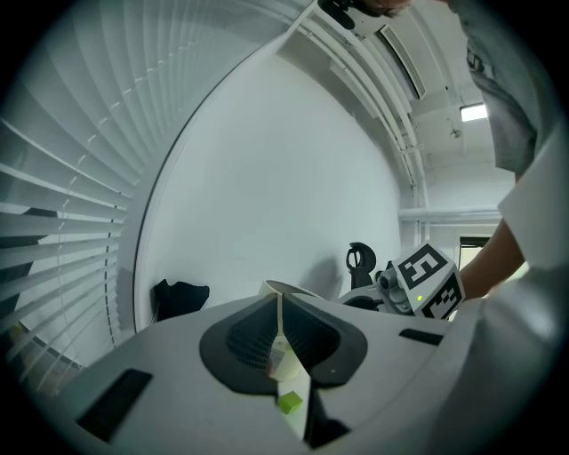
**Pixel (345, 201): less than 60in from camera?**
Yes.

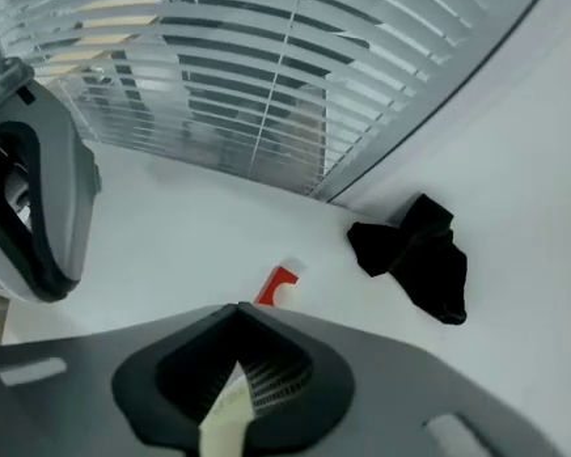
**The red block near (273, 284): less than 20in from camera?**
Yes.

